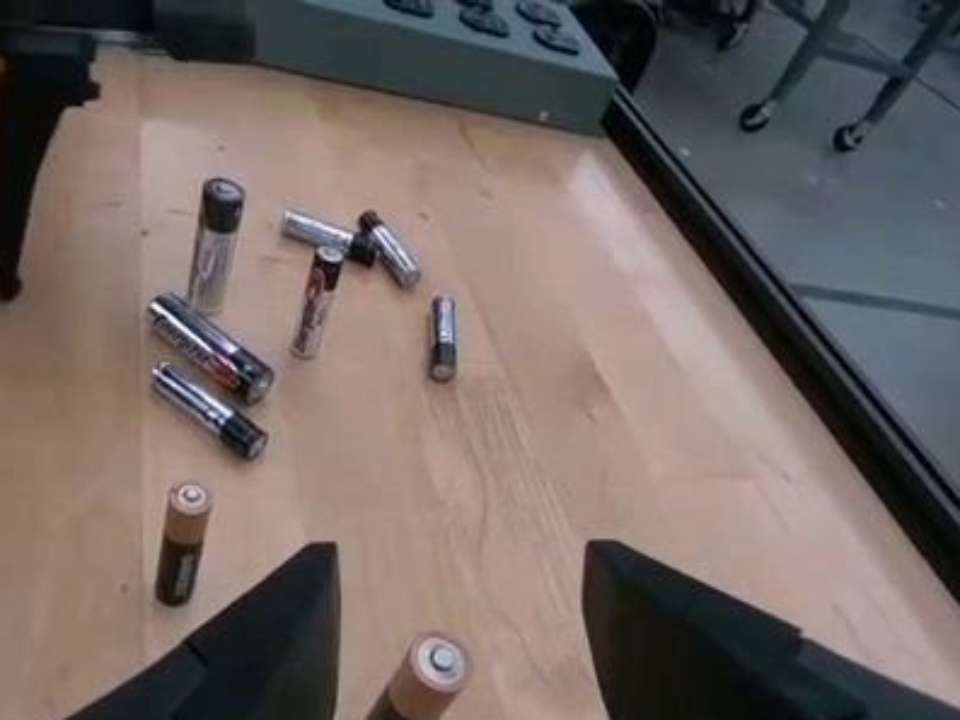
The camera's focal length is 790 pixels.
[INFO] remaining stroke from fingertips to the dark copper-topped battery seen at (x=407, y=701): 41mm
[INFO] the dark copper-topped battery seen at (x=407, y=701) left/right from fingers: Left 6mm
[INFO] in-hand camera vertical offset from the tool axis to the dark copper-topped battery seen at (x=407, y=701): Down 56mm
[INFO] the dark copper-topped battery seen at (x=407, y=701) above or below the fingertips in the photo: Below
